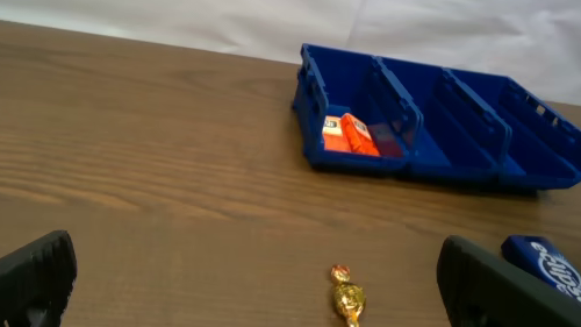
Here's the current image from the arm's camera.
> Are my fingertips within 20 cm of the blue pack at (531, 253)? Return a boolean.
false
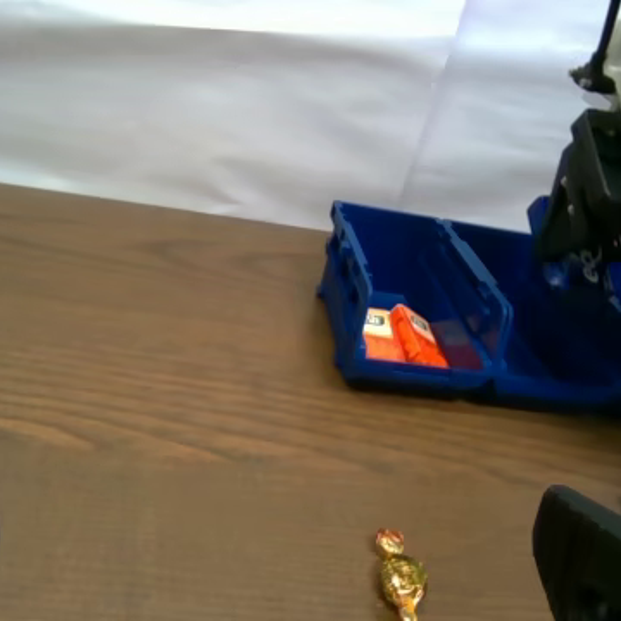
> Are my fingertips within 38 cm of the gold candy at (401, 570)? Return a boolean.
true
